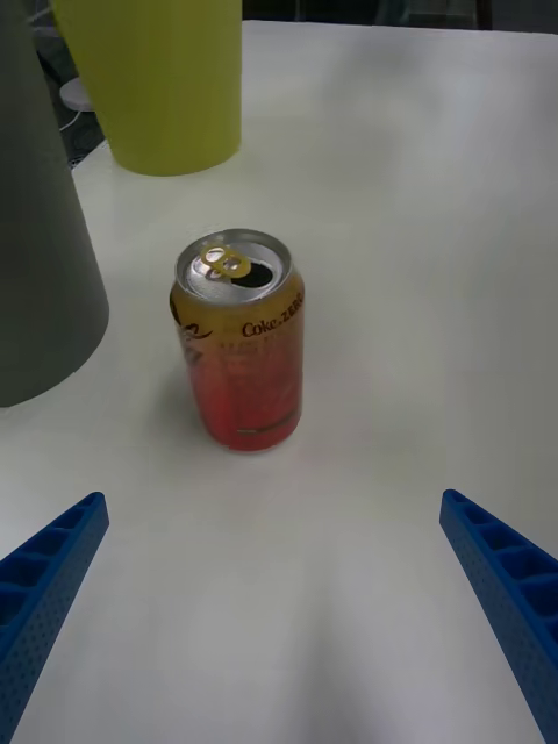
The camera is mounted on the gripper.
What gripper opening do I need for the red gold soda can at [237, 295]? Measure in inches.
2.4
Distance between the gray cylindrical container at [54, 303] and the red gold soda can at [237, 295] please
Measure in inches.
6.2
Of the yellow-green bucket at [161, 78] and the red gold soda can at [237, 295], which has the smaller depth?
red gold soda can
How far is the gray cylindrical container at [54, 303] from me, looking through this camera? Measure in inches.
11.6
